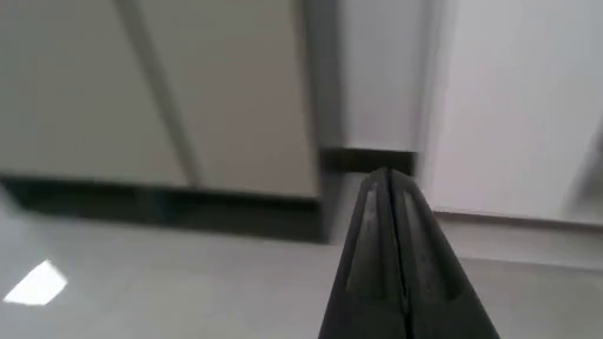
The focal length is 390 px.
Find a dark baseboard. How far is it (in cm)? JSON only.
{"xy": [270, 217], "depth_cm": 63.7}
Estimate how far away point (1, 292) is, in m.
0.580
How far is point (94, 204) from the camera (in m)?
0.665
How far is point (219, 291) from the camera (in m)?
0.570
